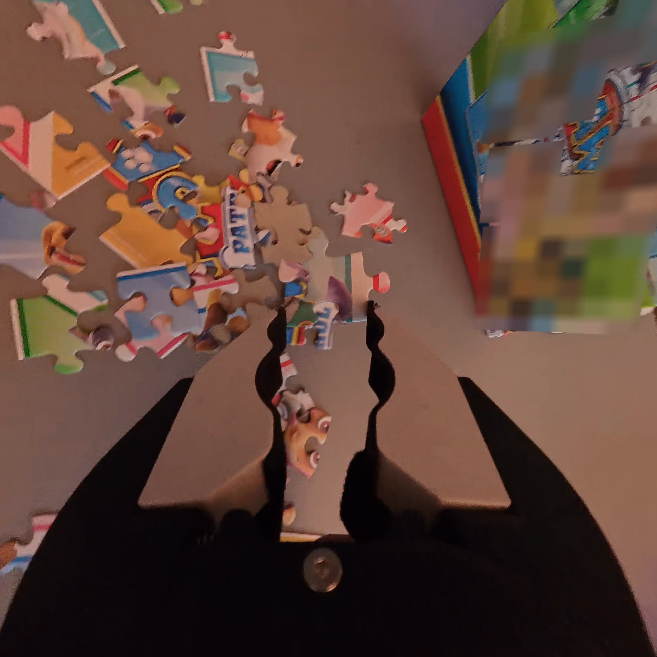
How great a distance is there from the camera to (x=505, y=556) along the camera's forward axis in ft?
0.175

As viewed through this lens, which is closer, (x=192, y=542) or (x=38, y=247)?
(x=192, y=542)

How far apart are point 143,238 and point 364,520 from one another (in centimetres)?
20.4

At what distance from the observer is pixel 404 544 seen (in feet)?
0.168

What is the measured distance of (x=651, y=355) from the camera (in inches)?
12.08

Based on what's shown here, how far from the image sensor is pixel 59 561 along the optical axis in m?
0.052

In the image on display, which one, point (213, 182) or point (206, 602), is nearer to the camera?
point (206, 602)

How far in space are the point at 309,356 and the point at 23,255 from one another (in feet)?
0.512

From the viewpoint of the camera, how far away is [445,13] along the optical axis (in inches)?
11.78

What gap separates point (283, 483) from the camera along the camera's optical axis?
0.584ft

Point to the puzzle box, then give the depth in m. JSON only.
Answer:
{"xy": [461, 203], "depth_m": 0.246}

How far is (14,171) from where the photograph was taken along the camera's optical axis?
17.2 centimetres

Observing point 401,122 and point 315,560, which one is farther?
point 401,122

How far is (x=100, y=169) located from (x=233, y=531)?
21.0 cm

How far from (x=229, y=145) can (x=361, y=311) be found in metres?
0.144

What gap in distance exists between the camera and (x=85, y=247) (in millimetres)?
177

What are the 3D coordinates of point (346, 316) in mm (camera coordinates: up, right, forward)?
(5, 9, 159)

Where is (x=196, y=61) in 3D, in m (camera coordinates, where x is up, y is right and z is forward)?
(0.168, -0.084, 0.216)
